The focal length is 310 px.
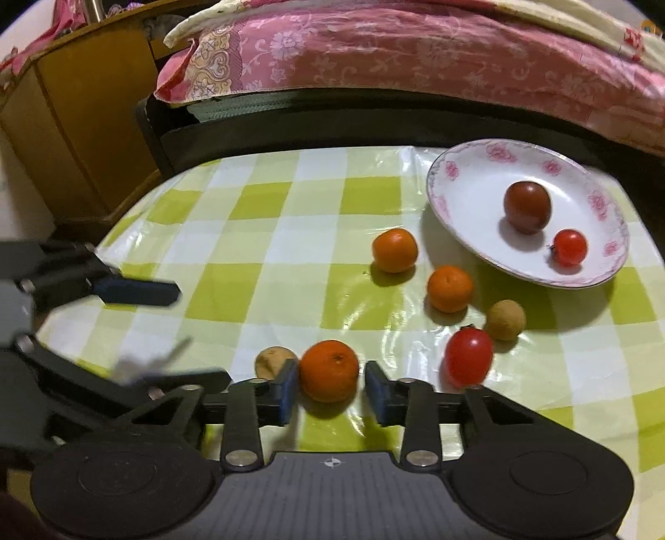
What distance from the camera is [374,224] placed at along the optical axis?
0.835ft

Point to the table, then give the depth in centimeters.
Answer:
[266,233], 26.7 centimeters

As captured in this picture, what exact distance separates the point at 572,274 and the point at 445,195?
121mm

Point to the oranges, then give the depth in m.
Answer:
[328, 370], 0.133 m

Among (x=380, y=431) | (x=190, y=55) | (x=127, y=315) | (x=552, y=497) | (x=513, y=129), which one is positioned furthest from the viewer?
(x=190, y=55)

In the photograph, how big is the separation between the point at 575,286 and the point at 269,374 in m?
0.193

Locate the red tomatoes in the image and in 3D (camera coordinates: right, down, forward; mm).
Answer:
(469, 356), at (72, 34, 152)

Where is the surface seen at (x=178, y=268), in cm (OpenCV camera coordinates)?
(-14.5, -2.2, 25.8)

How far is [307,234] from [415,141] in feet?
0.566

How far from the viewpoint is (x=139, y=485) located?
4.0cm

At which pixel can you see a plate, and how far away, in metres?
[470,166], 0.254 metres

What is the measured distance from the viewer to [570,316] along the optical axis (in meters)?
0.172

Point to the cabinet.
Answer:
(75, 125)

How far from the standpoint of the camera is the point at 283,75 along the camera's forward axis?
28.8cm

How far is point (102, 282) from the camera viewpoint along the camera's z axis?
13.6 centimetres

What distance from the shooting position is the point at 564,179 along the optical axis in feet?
0.737

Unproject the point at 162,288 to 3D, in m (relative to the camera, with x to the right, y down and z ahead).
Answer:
(-0.107, -0.002, 0.169)

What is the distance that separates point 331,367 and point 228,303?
0.413 feet

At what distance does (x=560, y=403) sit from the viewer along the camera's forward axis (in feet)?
0.463

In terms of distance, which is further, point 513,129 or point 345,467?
point 513,129

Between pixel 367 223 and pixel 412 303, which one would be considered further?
pixel 367 223

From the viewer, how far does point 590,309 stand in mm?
170
